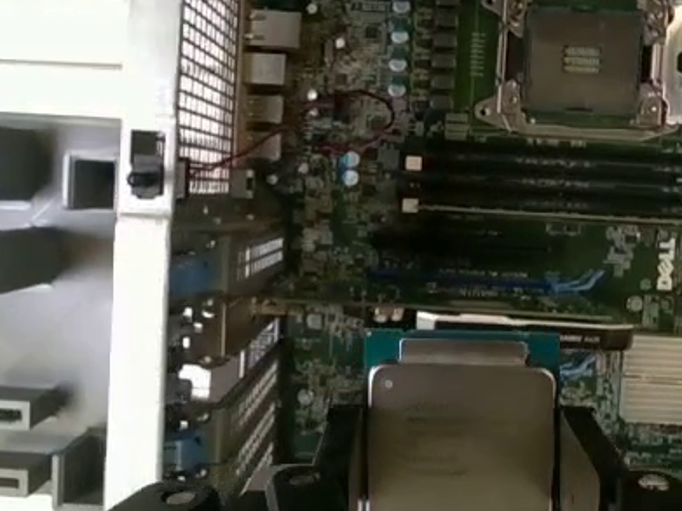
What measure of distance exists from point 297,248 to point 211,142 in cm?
8.6

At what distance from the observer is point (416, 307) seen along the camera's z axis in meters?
0.287

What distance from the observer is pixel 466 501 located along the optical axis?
0.522 feet

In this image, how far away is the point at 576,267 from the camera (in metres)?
0.343

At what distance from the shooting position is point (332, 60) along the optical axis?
0.344 metres

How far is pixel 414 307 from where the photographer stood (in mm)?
287

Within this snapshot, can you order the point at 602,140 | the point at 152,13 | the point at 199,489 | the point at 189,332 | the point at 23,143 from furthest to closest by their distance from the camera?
the point at 23,143 → the point at 602,140 → the point at 189,332 → the point at 152,13 → the point at 199,489

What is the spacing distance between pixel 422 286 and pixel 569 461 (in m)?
0.199

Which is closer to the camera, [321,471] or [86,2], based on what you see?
[321,471]

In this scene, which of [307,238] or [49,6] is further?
[49,6]

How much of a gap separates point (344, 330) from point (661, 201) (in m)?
0.174

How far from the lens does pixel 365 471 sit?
15.5 cm

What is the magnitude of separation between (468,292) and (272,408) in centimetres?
11.1

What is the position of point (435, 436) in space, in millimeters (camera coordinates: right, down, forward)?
(22, 42, 159)

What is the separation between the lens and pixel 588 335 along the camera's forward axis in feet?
0.905

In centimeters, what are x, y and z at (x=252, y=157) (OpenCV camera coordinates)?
(-4.2, -4.7, 33.6)

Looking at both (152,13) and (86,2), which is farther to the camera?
(86,2)

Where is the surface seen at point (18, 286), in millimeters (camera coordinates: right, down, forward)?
(-160, 15, 360)

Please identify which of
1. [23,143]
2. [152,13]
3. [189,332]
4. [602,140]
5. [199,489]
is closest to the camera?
[199,489]

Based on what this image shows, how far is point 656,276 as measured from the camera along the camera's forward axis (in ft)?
1.114

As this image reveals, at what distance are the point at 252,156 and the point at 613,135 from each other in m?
0.179

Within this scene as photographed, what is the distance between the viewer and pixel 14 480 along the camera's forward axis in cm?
38.6
